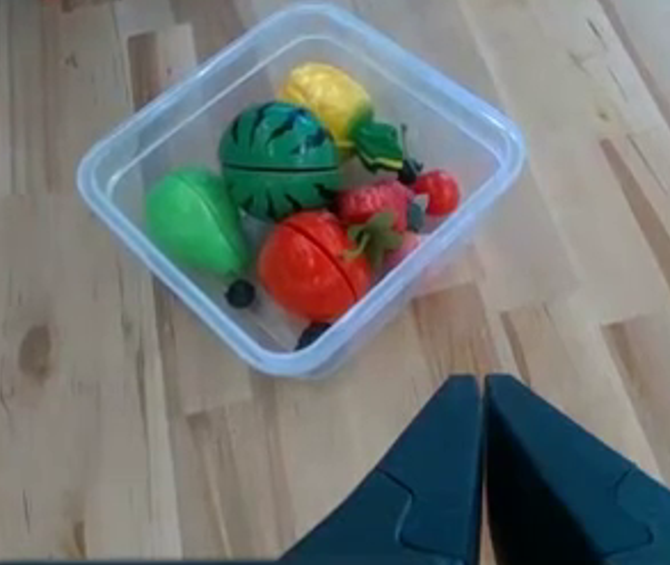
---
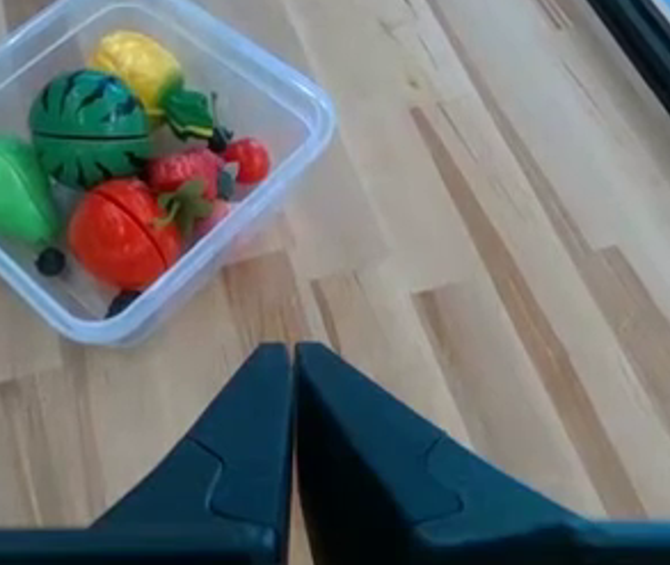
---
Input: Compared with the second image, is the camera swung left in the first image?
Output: Yes
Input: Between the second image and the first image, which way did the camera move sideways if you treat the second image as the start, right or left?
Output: Left
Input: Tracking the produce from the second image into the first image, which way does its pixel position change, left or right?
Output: Right
